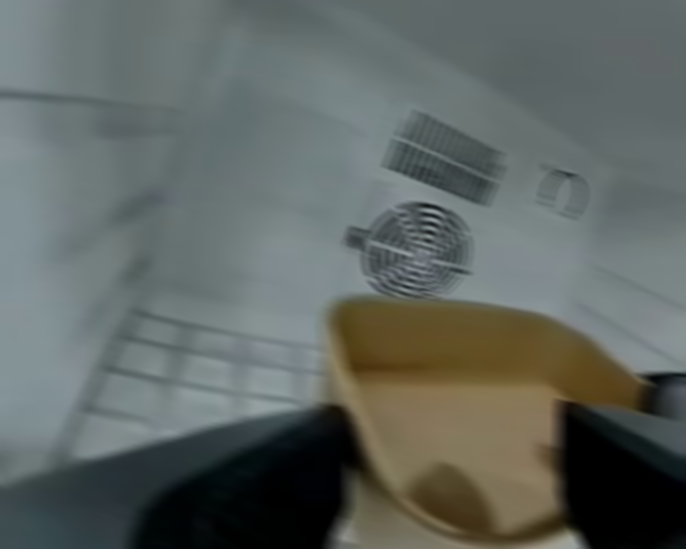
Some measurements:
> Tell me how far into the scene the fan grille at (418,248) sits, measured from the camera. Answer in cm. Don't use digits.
Twenty-five centimetres.
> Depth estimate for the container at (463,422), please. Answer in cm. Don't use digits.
Thirteen centimetres.
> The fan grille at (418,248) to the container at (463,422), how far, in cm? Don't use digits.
Fourteen centimetres.
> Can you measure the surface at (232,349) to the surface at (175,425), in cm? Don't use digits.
Eight centimetres.
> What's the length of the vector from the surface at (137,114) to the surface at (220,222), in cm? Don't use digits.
Eleven centimetres.
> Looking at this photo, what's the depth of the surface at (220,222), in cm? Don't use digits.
Twenty-four centimetres.
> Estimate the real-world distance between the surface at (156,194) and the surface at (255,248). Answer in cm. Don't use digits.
Seven centimetres.
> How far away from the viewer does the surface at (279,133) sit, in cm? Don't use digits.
Twenty-two centimetres.
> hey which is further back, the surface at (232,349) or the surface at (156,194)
The surface at (232,349).
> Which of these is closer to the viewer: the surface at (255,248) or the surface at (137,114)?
The surface at (137,114).
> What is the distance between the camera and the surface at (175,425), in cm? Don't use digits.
Sixteen centimetres.
